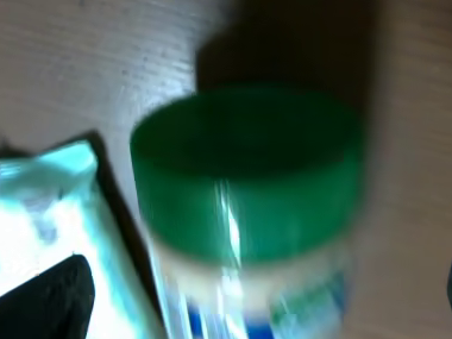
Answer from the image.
Suppose the gripper picks items starting from the bottom of the frame and working up. Which of the mint-green soft plastic pack or the green lid does it pick first? Format: JSON
Answer:
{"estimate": "the mint-green soft plastic pack"}
Tapping the mint-green soft plastic pack on its left side as the camera sees it: will that move the mint-green soft plastic pack away from the green lid? Format: JSON
Answer:
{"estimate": "no"}
From the camera's angle, does the mint-green soft plastic pack head right if it's pushed away from the green lid? Format: JSON
Answer:
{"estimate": "no"}
In top-left-origin pixel coordinates, is the y of the green lid minus the y of the mint-green soft plastic pack positive or negative? Format: JSON
Answer:
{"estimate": "negative"}
